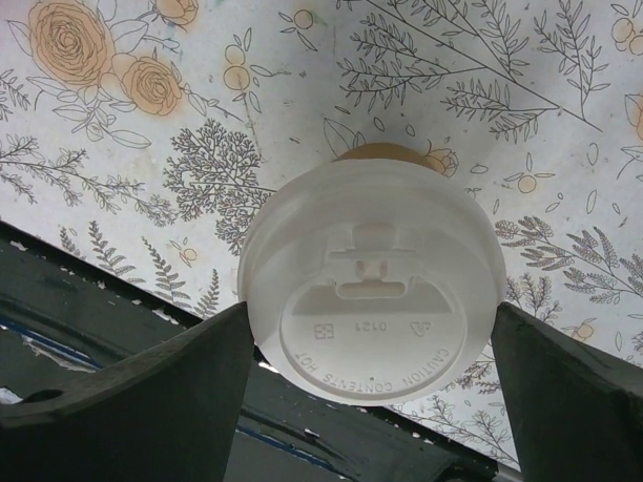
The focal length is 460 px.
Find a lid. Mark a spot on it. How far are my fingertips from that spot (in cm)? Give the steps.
Where the fingertips would meet: pixel (371, 313), depth ≈ 14.9 cm
Lid: pixel (371, 280), depth ≈ 13.5 cm
Ahead = object depth - fingertip depth = 13.5 - 14.9 = -1.4 cm
Right of the fingertips ≈ 0.0 cm
Down from the fingertips ≈ -1.1 cm
Straight-line distance = √(ahead² + right² + down²) = √((-1.4)² + 0.0² + (-1.1)²) = 1.8 cm
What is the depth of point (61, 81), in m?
0.221
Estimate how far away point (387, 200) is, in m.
0.129
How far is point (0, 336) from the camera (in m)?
0.289
